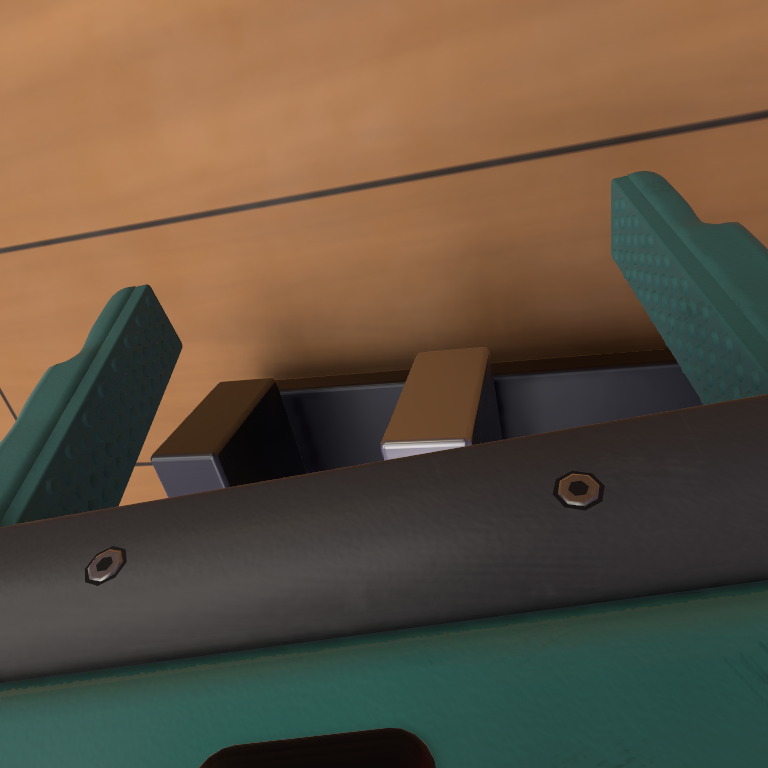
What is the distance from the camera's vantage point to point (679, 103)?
188mm

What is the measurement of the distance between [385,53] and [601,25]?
6.7 cm

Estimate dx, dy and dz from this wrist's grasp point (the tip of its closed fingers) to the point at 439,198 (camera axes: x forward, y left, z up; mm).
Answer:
(69, -21, 38)

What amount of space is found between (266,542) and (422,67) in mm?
182

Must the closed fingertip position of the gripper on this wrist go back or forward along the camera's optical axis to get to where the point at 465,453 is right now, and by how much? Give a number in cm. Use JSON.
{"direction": "back", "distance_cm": 8.4}

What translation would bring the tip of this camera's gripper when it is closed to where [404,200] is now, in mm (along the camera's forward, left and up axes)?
(72, -9, 38)

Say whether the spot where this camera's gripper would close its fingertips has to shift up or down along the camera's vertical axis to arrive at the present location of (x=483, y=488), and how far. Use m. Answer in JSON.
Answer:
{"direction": "down", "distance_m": 0.039}

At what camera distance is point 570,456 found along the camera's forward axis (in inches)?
2.48

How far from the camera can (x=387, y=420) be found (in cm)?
24.6

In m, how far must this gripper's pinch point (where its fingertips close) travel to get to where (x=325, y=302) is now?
0.10

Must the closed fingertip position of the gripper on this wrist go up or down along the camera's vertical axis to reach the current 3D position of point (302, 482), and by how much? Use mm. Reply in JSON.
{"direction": "down", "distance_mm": 39}

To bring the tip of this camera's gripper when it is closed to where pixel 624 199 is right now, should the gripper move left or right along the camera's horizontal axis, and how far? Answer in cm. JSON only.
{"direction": "right", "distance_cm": 5.2}

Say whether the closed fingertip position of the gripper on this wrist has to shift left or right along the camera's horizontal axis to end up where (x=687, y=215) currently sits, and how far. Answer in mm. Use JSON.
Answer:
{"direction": "right", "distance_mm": 60}

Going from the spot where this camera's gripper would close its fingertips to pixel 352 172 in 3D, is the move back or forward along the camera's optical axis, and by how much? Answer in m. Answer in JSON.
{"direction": "forward", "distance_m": 0.071}

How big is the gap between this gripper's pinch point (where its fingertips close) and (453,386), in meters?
0.05

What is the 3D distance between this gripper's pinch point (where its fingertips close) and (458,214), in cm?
8.2

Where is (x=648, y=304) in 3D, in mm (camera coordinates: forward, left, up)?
(126, -55, 16)

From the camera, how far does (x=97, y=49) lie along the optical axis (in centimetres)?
22.1

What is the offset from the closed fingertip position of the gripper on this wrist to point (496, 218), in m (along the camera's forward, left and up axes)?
(0.068, -0.042, 0.031)

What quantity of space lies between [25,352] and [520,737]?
1.061 feet
